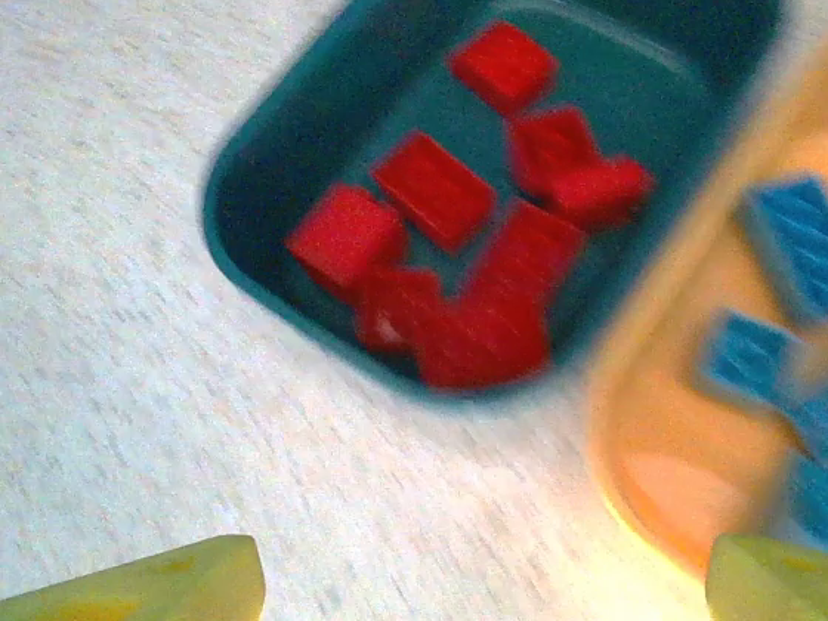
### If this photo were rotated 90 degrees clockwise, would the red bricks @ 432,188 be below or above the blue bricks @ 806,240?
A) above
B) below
A)

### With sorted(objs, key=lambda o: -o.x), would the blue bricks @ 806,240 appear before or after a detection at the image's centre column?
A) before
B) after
A)

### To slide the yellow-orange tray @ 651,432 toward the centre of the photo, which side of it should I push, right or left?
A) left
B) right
B)

